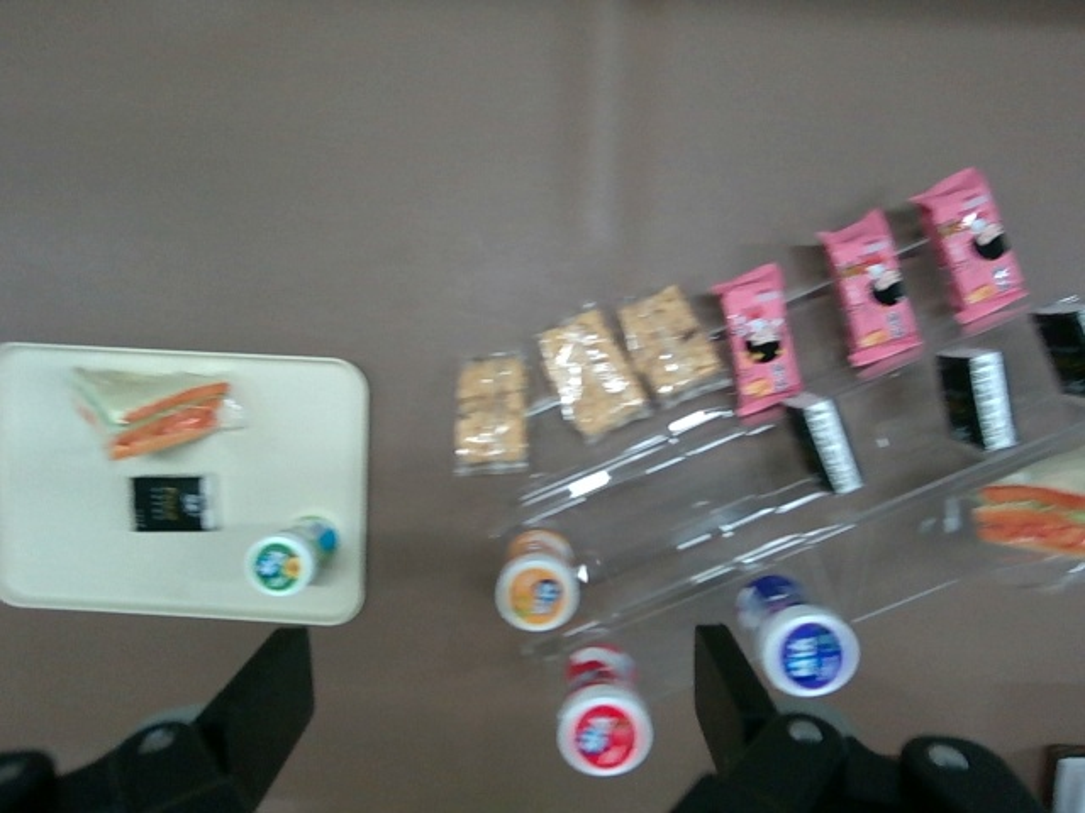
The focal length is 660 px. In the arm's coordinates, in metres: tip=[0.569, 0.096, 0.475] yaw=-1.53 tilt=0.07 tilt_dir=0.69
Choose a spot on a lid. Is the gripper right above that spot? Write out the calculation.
Lid: pixel (604, 724)
Where the gripper would land: (564, 426)
Offset right in the picture ~ 0.029 m
Offset up in the picture ~ -0.169 m
Picture right, in the arm's axes = (cos(yaw), sin(yaw)) = (cos(-1.53), sin(-1.53)) = (0.041, -0.999)
Picture up, in the arm's axes = (-sin(yaw), cos(yaw)) = (0.999, 0.041)
Move = offset right * picture right + offset up * picture up = 0.029 * (0.041, -0.999) + (-0.169) * (0.999, 0.041) = (-0.168, -0.036) m
Target = tip + move = (0.569, 0.096) + (-0.168, -0.036) = (0.401, 0.060) m
Length of the move = sqrt((-0.168)**2 + (-0.036)**2) = 0.172 m
Lined up (within 0.02 m)? 0.172 >= 0.02, so no
